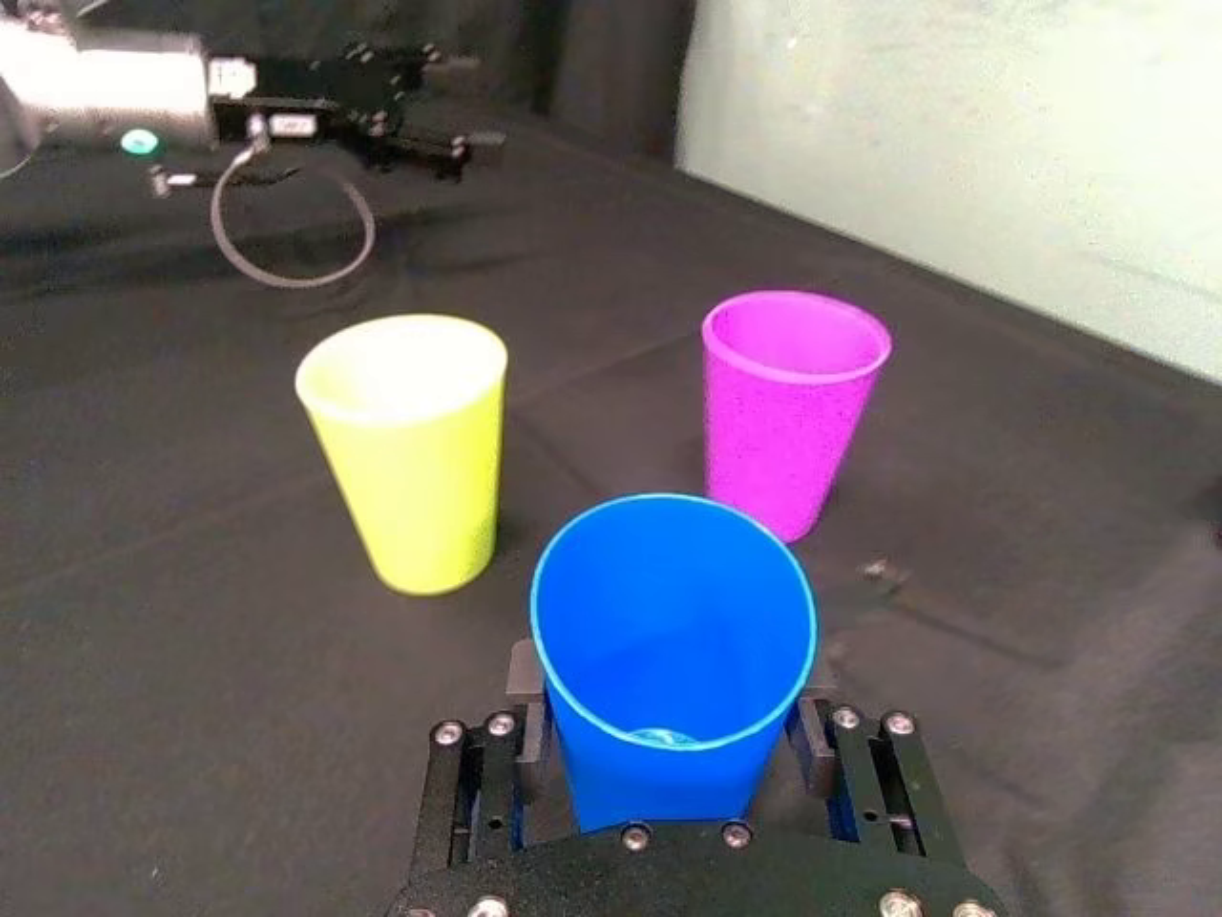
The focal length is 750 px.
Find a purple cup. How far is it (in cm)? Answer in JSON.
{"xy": [774, 390], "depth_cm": 24.4}
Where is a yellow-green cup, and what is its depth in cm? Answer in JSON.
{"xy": [401, 392], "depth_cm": 26.6}
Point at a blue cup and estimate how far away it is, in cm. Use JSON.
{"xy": [673, 612], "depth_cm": 19.2}
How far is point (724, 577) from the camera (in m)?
0.182
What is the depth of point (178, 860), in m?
0.193
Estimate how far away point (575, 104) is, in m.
0.932
